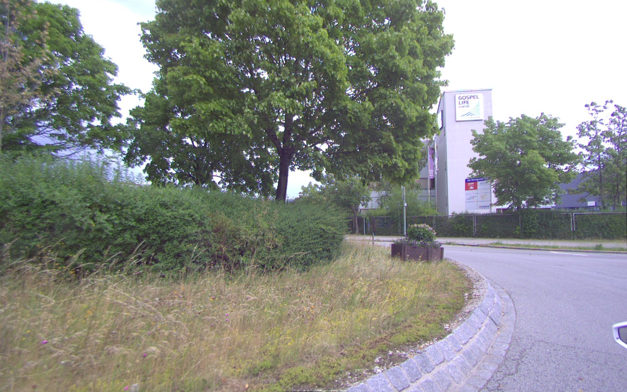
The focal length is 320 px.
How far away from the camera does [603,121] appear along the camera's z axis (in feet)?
78.6

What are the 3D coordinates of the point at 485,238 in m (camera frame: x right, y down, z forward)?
(10.55, 2.42, 20.04)

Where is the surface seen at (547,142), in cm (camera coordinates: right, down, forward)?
(1627, -375, 2254)

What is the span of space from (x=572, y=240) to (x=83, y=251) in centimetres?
2270

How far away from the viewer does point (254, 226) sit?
6.14m

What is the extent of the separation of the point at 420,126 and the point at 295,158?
23.7 feet

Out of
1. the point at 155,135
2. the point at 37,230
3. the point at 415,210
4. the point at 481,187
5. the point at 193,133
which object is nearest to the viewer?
the point at 37,230

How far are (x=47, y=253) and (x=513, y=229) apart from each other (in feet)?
84.2

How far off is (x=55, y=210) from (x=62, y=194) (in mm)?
223

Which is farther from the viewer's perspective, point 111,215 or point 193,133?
point 193,133

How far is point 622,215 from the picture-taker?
2085 cm

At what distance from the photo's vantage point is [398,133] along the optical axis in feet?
28.4

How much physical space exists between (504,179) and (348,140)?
22077 millimetres

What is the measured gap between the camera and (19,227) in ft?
13.9

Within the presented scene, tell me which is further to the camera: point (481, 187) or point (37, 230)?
point (481, 187)

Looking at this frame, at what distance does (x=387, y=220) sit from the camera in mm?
28659

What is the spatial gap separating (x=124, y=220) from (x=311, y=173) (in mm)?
10469

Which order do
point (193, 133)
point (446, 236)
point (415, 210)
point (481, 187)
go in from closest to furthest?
point (193, 133) → point (446, 236) → point (481, 187) → point (415, 210)

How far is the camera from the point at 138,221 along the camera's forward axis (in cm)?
487

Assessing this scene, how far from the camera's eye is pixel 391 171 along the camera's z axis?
8399 millimetres

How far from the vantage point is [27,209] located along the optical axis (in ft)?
14.1

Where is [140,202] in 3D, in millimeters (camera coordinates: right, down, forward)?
(-2513, 55, 4622)

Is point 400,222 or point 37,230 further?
point 400,222
